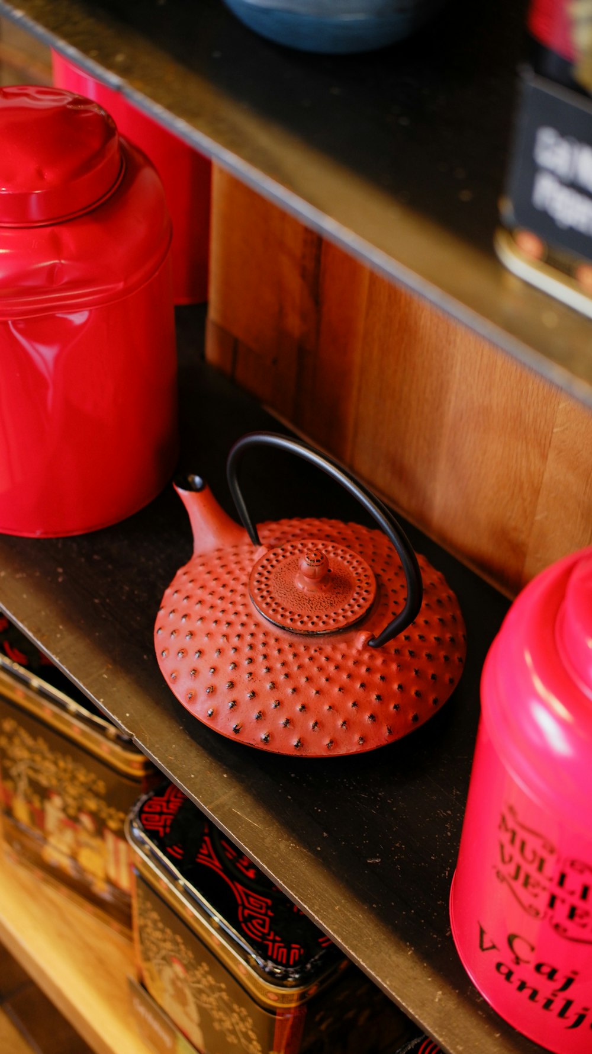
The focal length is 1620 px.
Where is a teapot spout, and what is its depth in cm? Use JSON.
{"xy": [208, 516], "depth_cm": 85.4}
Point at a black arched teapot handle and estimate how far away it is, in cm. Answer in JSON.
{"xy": [357, 493], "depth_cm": 76.7}
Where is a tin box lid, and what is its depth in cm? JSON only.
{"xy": [231, 891], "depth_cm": 87.5}
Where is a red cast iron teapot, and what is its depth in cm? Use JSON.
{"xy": [306, 625], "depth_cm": 78.5}
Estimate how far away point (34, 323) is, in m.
0.814
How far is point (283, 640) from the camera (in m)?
0.787
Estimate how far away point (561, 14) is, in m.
0.554
